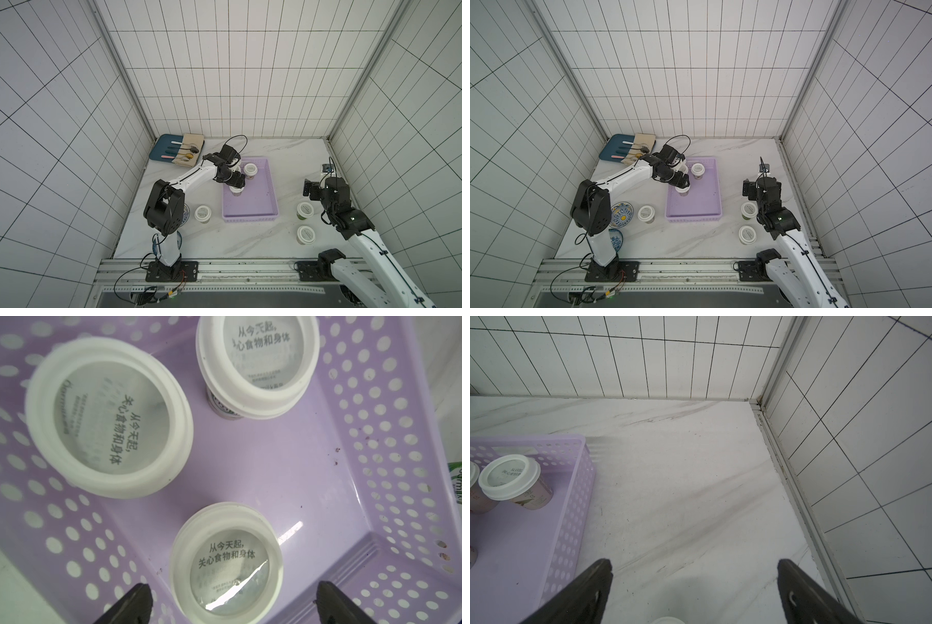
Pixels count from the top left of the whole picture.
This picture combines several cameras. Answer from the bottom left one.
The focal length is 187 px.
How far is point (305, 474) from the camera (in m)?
0.20
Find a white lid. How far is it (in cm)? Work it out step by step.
Pixel: (226, 567)
Edge pixels: (169, 572), (282, 565)
Apparent size = sqrt((282 - 169)^2 + (572 - 565)^2) = 113 px
Physical size: about 6.4 cm
Distance from the camera = focal length * physical size / apparent size = 187 * 6.4 / 113 = 10.6 cm
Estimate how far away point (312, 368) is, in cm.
10.1
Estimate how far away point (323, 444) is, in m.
0.21
